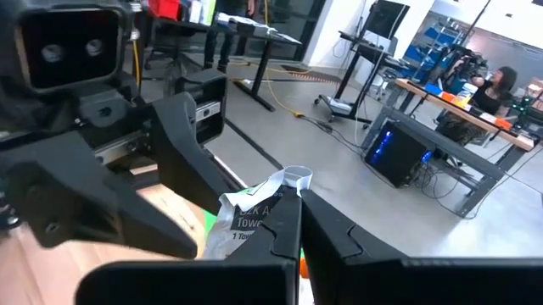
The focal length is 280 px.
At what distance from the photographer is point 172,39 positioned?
2.695 meters

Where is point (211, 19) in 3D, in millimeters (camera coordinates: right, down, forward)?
(-494, -1016, 2077)

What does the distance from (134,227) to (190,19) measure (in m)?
2.162

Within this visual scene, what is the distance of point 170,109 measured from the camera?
0.154 metres

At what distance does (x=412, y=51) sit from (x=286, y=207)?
5663mm

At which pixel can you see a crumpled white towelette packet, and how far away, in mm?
(254, 210), 104 mm

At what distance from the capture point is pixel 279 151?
2.487 m

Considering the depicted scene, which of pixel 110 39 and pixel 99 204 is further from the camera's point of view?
pixel 110 39

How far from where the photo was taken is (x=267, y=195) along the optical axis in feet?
0.345

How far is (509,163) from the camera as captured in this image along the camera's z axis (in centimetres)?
232.8

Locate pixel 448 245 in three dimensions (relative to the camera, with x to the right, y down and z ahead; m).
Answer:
(1.347, 0.728, 2.139)

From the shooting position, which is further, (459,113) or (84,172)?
(459,113)

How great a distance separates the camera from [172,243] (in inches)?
4.54

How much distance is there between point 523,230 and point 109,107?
374.0 centimetres

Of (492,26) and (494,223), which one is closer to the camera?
(494,223)

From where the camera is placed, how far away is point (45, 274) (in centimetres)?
32.1

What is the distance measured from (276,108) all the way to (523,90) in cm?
244.8

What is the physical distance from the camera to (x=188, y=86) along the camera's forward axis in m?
0.178
